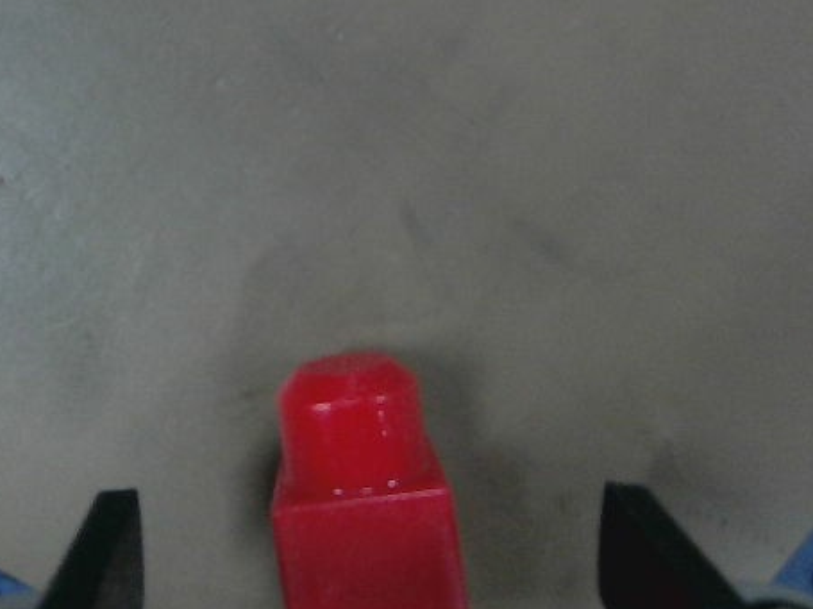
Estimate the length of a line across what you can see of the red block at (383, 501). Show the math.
Physical span ≈ 3.0 cm
Opposite edges: (274, 517), (449, 492)
Span in pixels = √((449 − 274)² + (517 − 492)²) = 177 px
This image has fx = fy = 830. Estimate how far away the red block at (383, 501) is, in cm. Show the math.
Distance from the camera = focal length × physical span / span in pixels = 830 × 3.0 / 177 = 14.1 cm
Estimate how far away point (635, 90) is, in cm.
16.6
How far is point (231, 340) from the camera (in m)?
0.172
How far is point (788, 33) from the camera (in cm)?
16.4
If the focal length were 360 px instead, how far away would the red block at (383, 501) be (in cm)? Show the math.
Distance from the camera = focal length × physical span / span in pixels = 360 × 3.0 / 177 = 6.1 cm
